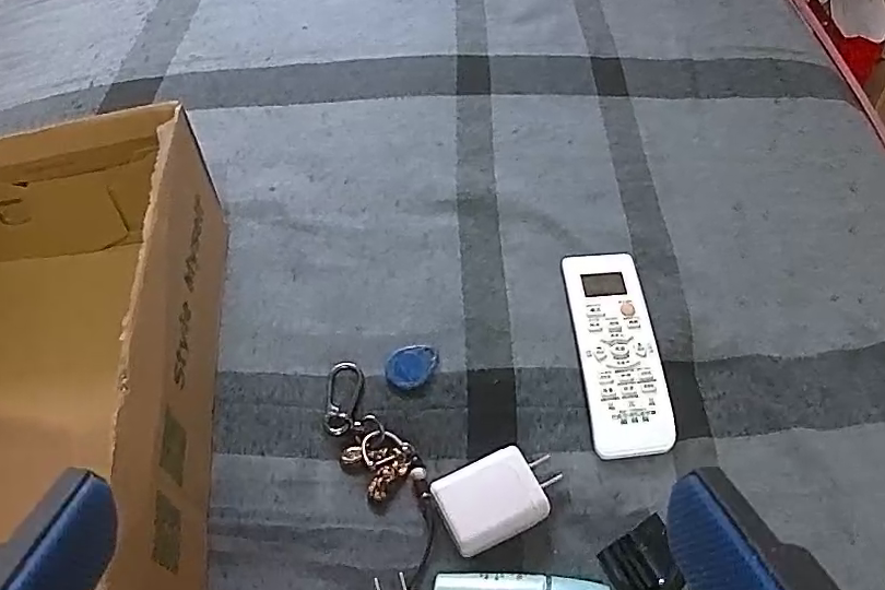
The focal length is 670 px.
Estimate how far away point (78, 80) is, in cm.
59.9
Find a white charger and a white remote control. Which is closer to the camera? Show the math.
White charger: pixel (491, 502), depth ≈ 32.6 cm
White remote control: pixel (617, 349), depth ≈ 37.9 cm
Comparison: 32.6 < 37.9
Answer: white charger
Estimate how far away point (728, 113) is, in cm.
50.1
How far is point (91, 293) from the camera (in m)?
0.447
